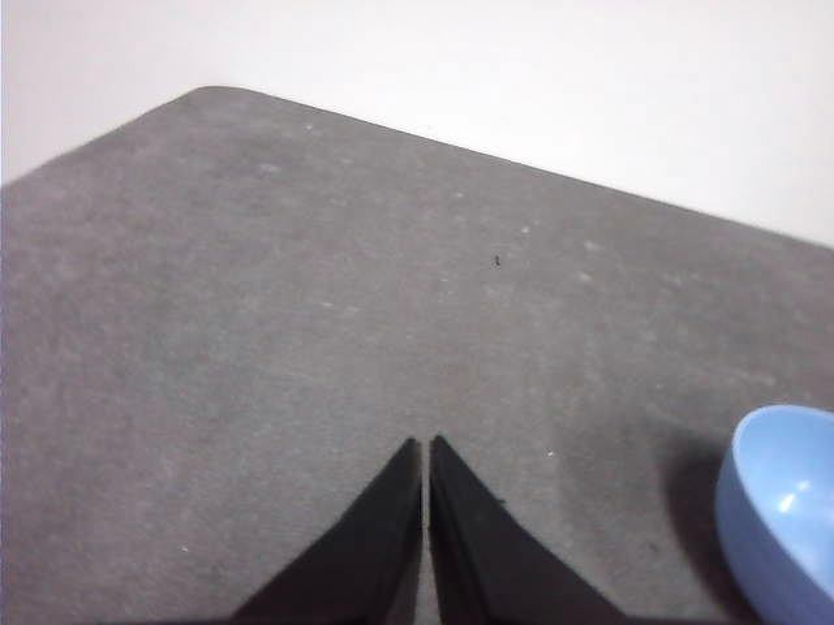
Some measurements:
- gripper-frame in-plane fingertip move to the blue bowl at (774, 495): 17 cm right, 12 cm down
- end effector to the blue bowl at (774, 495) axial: 14 cm
